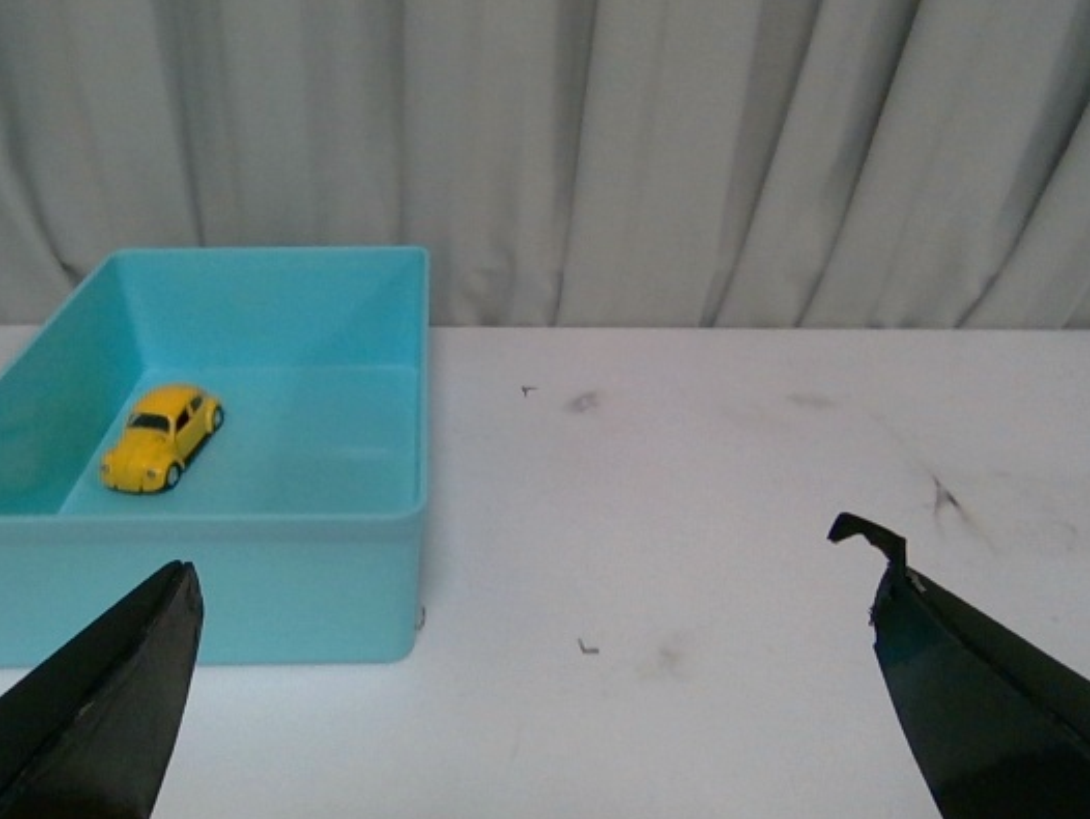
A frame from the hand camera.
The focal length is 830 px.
### What's the physical length of the toy? Measure in inches.
approximately 3.3 inches

### camera to the toy distance pls
Measure in inches.
approximately 20.2 inches

### Looking at the picture, what's the actual width of the toy? Measure in inches.
approximately 1.8 inches

